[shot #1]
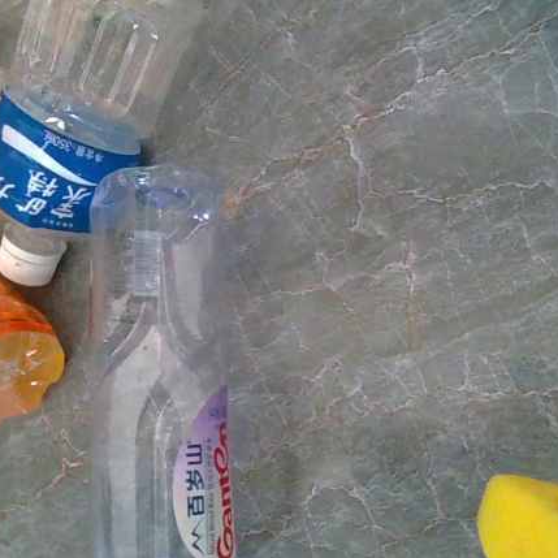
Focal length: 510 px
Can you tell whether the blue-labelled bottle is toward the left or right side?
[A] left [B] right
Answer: A
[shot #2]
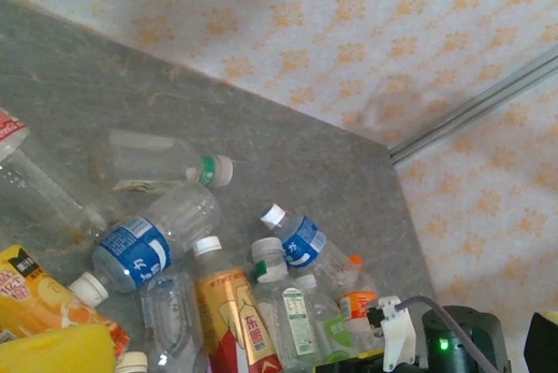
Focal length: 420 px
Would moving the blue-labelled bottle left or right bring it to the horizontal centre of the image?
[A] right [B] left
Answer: A
